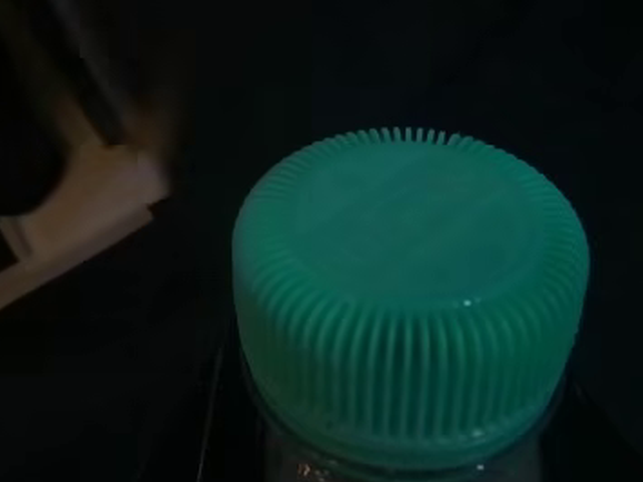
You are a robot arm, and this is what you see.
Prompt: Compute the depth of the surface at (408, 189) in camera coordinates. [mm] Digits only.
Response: 74

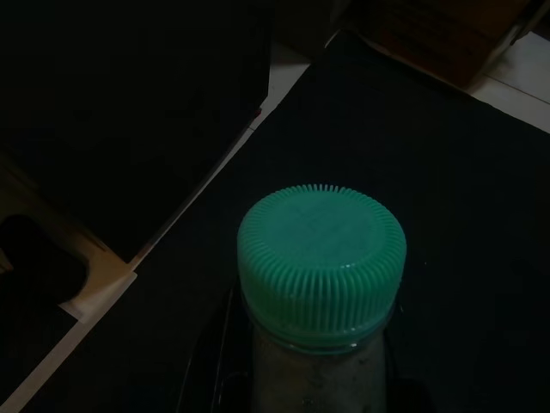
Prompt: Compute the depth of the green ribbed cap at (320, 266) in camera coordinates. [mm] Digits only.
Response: 62

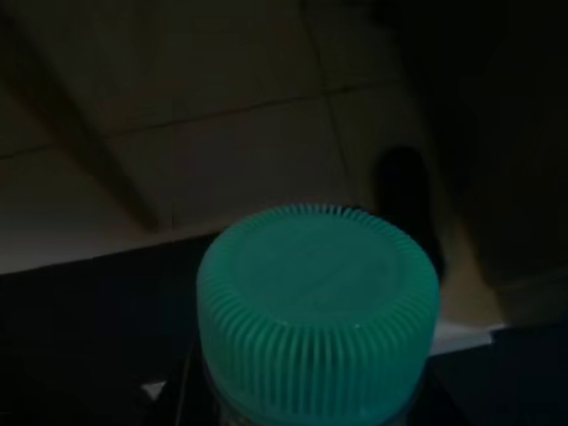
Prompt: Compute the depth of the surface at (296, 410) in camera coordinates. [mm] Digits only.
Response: 62

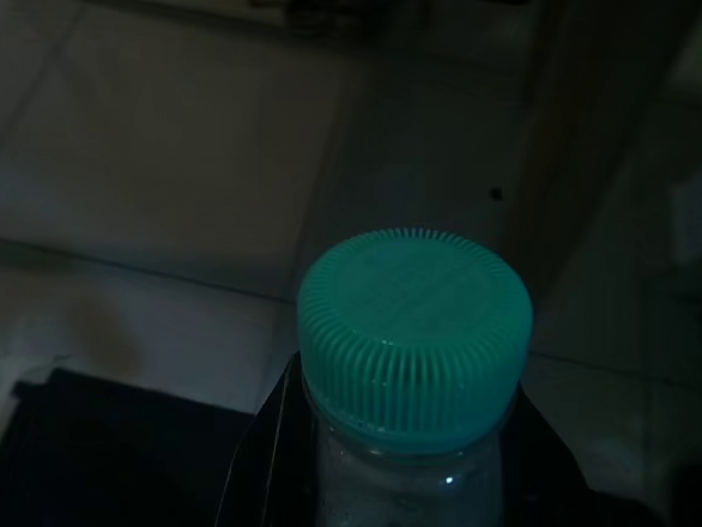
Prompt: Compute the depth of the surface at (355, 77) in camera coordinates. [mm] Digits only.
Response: 779

